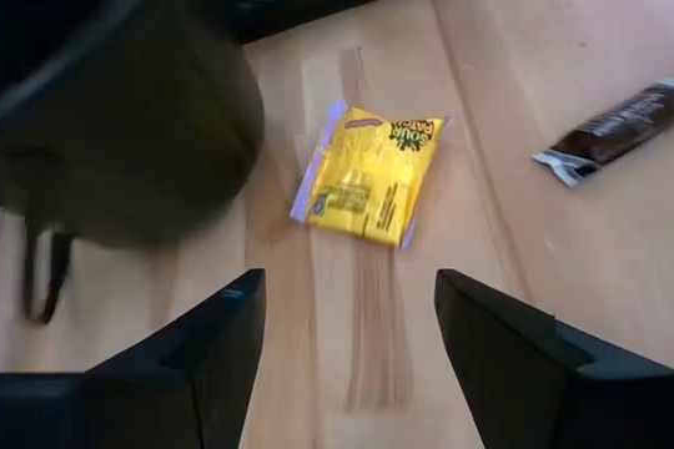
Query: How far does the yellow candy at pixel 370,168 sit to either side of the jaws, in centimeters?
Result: Right: 1.5 cm
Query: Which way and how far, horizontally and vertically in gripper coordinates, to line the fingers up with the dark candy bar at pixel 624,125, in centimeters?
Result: Right: 13.2 cm; up: 3.2 cm
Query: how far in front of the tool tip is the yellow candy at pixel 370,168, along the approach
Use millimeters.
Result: Around 121 mm
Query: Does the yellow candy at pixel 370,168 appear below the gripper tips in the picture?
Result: No
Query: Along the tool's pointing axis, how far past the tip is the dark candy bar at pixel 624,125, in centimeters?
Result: Around 9.9 cm
